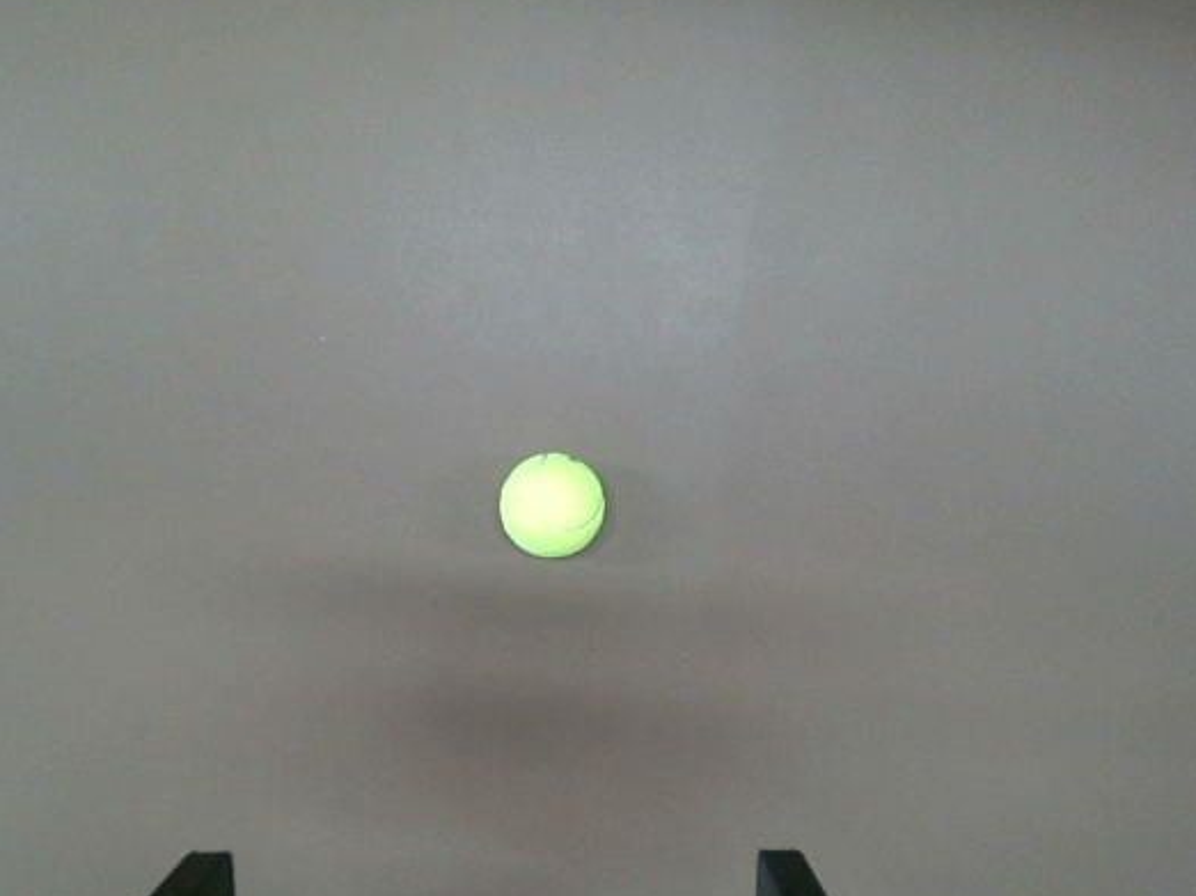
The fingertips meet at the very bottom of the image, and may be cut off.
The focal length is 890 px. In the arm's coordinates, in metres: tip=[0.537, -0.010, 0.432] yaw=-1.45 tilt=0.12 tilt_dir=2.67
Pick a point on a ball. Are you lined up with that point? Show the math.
Ball: pixel (553, 507)
Where the gripper would land: (579, 513)
Offset right in the image ≈ -0.016 m
Offset up in the image ≈ 0.005 m
Image right, in the arm's axes = (cos(yaw), sin(yaw)) = (cos(-1.45), sin(-1.45)) = (0.121, -0.993)
Image up, in the arm's axes = (-sin(yaw), cos(yaw)) = (0.993, 0.121)
Move = offset right × image right + offset up × image up = -0.016 × (0.121, -0.993) + 0.005 × (0.993, 0.121) = (0.003, 0.016) m
New position = tip + move = (0.537, -0.010) + (0.003, 0.016) = (0.540, 0.006) m
Length of the move = √(0.003² + 0.016²) = 0.016 m
Lined up (within 0.02 m)? 0.016 < 0.02, so yes
